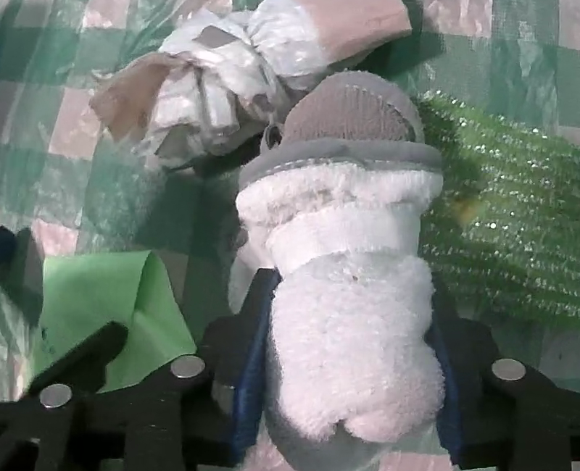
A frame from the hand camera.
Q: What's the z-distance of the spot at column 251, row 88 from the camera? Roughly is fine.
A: Roughly 15 cm.
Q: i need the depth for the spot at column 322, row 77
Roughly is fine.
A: Roughly 15 cm.
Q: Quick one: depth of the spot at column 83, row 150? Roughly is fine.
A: Roughly 20 cm.
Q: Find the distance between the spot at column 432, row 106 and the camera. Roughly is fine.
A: Roughly 17 cm.
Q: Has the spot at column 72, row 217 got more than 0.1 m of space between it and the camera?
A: Yes.
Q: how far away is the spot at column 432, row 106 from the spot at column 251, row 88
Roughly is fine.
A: Roughly 7 cm.
